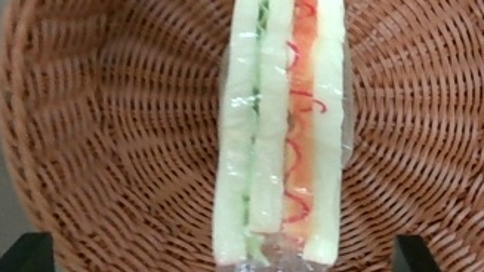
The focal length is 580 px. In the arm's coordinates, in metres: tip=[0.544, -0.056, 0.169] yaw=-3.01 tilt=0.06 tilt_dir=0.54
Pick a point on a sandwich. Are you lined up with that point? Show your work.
Sandwich: at (281, 114)
Going straight down, the gripper lands at: (245, 170)
Gap right in the image ~ 0.014 m
Gap up in the image ~ 0.018 m
Image right, in the arm's axes = (cos(yaw), sin(yaw)) = (cos(-3.01), sin(-3.01)) = (-0.991, -0.131)
Image up, in the arm's axes = (-sin(yaw), cos(yaw)) = (0.131, -0.991)
Move = gap right * image right + gap up * image up = 0.014 * (-0.991, -0.131) + 0.018 * (0.131, -0.991) = (-0.012, -0.020) m
Goal = tip + move = (0.544, -0.056) + (-0.012, -0.020) = (0.532, -0.076) m
Distance to move = sqrt((-0.012)**2 + (-0.020)**2) = 0.023 m
Lined up (within 0.02 m)? 0.023 >= 0.02, so no
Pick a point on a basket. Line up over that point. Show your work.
Basket: at (474, 8)
Going straight down, the gripper lands at: (245, 170)
Gap right in the image ~ 0.113 m
Gap up in the image ~ 0.052 m
Image right, in the arm's axes = (cos(yaw), sin(yaw)) = (cos(-3.01), sin(-3.01)) = (-0.991, -0.131)
Image up, in the arm's axes = (-sin(yaw), cos(yaw)) = (0.131, -0.991)
Move = gap right * image right + gap up * image up = 0.113 * (-0.991, -0.131) + 0.052 * (0.131, -0.991) = (-0.105, -0.066) m
Goal = tip + move = (0.544, -0.056) + (-0.105, -0.066) = (0.439, -0.122) m
Distance to move = sqrt((-0.105)**2 + (-0.066)**2) = 0.124 m
Lined up before moving (within 0.02 m)? 0.124 >= 0.02, so no
